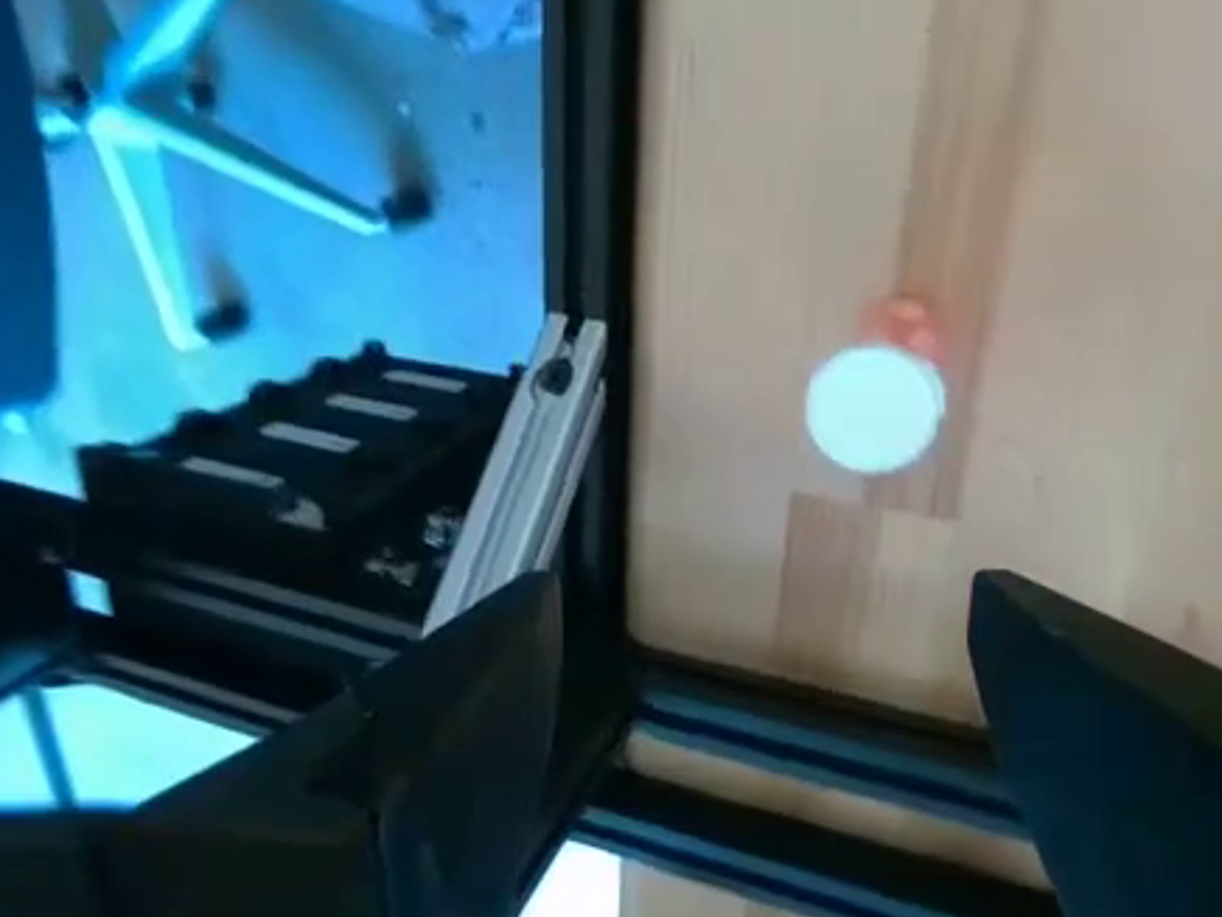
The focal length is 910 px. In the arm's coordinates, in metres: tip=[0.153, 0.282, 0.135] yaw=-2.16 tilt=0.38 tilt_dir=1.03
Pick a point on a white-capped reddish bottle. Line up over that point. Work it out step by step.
White-capped reddish bottle: pixel (875, 402)
Spot straight below the gripper: (900, 403)
Offset right in the picture ≈ -0.004 m
Offset up in the picture ≈ -0.001 m
Picture right, in the arm's axes = (cos(yaw), sin(yaw)) = (cos(-2.16), sin(-2.16)) = (-0.556, -0.831)
Picture up, in the arm's axes = (-sin(yaw), cos(yaw)) = (0.831, -0.556)
Move = offset right × picture right + offset up × picture up = -0.004 × (-0.556, -0.831) + (-0.001) × (0.831, -0.556) = (0.001, 0.004) m
Target = tip + move = (0.153, 0.282) + (0.001, 0.004) = (0.154, 0.286) m
Length of the move = √(0.001² + 0.004²) = 0.004 m
Lined up already (within 0.02 m)? 0.004 < 0.02, so yes
